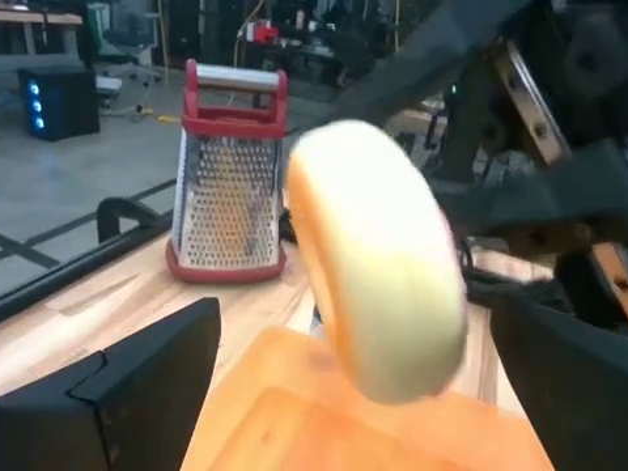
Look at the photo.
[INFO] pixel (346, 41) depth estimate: 424.7 cm
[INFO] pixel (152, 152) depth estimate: 334.2 cm
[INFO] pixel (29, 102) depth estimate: 308.8 cm
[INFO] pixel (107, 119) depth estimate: 389.8 cm
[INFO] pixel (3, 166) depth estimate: 273.9 cm
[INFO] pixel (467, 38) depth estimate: 13.0 cm
